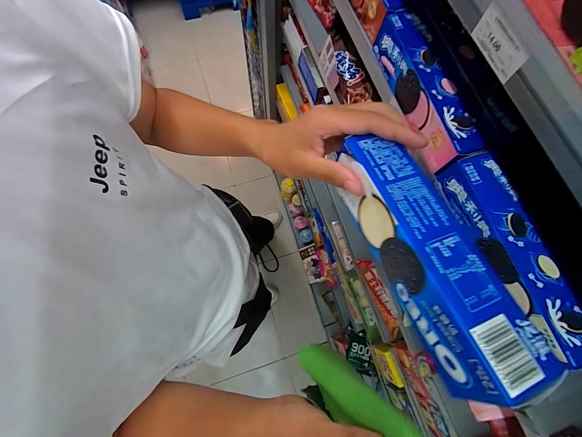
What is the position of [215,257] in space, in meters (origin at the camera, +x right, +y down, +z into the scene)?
(-0.116, 0.061, 0.416)

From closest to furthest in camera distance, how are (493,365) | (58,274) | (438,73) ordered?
(493,365), (58,274), (438,73)

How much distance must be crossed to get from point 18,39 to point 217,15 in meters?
2.303

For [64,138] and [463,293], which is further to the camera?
[64,138]

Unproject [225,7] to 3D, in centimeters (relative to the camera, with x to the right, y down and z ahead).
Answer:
(-47.5, -153.7, 197.9)

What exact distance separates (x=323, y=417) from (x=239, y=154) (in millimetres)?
310

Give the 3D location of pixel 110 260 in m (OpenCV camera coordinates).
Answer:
(-0.156, 0.036, 0.234)

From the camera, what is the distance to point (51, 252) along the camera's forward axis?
18.6 cm

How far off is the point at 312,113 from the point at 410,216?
0.123 metres

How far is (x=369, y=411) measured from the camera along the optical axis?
9.69 inches

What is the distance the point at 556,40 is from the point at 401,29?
0.178 meters

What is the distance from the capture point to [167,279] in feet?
1.025

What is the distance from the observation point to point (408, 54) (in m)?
0.332

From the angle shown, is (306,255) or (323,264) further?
(306,255)

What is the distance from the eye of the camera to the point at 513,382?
157 millimetres

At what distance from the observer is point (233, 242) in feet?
1.552

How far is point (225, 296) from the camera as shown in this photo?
43.6 centimetres

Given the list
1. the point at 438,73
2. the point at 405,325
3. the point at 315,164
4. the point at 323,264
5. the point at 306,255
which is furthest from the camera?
the point at 306,255

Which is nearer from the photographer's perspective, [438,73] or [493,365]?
[493,365]

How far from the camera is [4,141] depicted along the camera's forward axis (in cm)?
16.6

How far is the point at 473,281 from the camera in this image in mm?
184

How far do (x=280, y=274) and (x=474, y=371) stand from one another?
1344mm

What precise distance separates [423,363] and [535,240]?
36.7 centimetres
